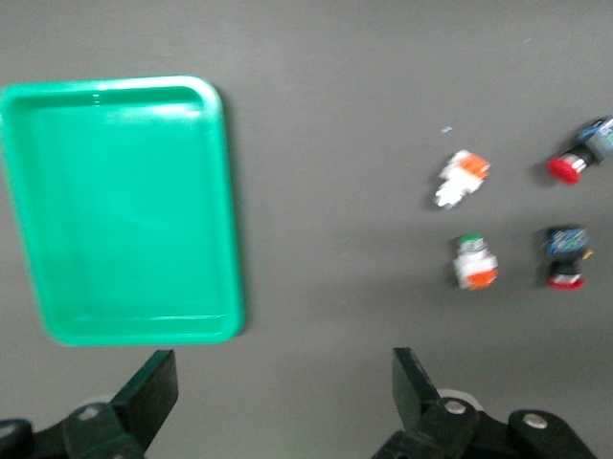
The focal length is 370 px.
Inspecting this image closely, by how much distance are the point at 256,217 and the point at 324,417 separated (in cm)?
31.4

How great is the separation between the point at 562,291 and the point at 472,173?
215 mm

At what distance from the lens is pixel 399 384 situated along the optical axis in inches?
5.46

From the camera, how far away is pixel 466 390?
1.727 ft

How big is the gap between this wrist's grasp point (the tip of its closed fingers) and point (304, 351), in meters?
0.371

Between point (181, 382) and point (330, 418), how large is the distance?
0.740ft

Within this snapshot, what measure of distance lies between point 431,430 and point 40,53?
1.824 ft

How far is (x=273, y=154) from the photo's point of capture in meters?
0.455

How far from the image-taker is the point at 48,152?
0.464m

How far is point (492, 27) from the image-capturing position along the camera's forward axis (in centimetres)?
41.2

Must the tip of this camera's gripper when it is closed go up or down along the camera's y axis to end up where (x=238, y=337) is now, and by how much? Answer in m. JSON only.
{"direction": "down", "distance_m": 0.083}

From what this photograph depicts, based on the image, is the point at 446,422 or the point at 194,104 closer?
the point at 446,422

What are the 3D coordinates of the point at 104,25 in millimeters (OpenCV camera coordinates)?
(-237, -242, 426)

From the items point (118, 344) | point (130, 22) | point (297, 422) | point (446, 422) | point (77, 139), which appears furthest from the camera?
point (297, 422)

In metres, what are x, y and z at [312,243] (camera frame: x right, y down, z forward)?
(0.004, 0.013, 0.481)

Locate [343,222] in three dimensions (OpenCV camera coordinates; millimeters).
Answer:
(43, -14, 473)

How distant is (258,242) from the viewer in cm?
48.3

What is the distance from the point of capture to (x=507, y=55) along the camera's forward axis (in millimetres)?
419

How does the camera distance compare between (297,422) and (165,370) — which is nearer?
(165,370)

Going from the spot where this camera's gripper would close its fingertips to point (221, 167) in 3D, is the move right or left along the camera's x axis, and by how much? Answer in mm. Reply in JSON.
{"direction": "left", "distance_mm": 92}

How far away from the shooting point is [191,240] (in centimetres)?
48.5

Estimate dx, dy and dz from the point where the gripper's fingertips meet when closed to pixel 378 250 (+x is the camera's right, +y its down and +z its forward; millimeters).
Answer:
(100, -41, 317)

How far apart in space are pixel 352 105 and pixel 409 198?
13.3cm

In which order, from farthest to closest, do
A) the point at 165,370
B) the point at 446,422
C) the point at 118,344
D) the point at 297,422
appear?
the point at 297,422 > the point at 118,344 > the point at 165,370 > the point at 446,422

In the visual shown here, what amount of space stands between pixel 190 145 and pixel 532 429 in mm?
444

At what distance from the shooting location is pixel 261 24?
16.54 inches

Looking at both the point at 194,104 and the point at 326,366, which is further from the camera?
the point at 326,366
